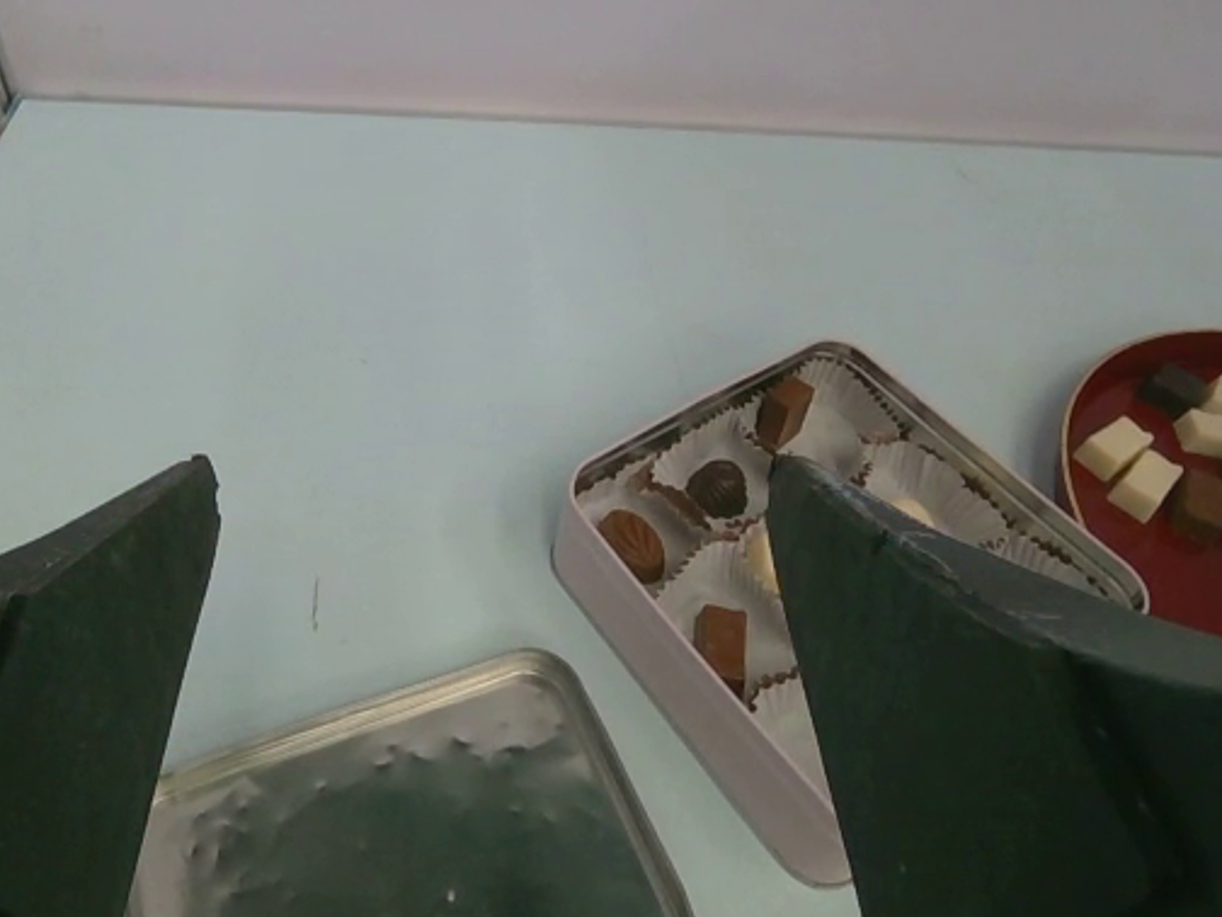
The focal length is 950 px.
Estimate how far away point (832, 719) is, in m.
0.12
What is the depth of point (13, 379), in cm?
48.4
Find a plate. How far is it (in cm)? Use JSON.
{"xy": [1211, 588], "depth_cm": 44.6}
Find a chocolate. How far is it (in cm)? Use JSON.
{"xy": [641, 534], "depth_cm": 42.6}
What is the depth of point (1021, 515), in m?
0.42
